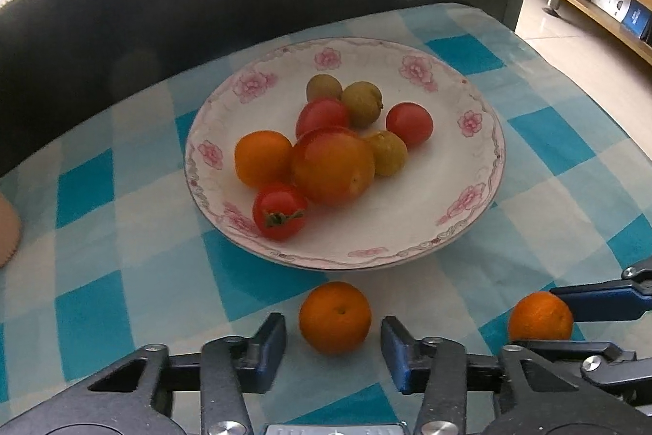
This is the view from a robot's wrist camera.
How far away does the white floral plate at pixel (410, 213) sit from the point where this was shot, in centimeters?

19.5 centimeters.

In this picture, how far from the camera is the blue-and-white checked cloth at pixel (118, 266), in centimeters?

19.1 centimeters or so.

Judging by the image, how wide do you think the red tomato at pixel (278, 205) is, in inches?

Maybe 1.0 inches.

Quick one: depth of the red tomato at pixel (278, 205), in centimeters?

It's about 16.5 centimeters away.

